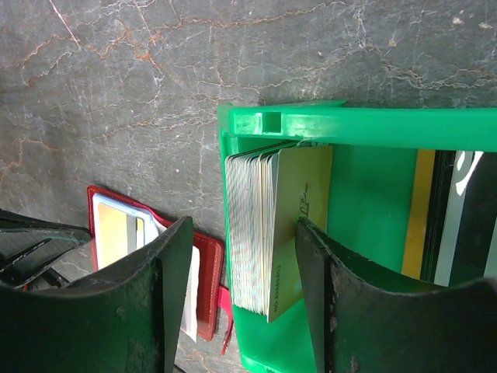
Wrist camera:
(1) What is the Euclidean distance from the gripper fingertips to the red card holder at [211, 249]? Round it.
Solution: The gap from the gripper tips to the red card holder at [211, 249] is around 10 cm.
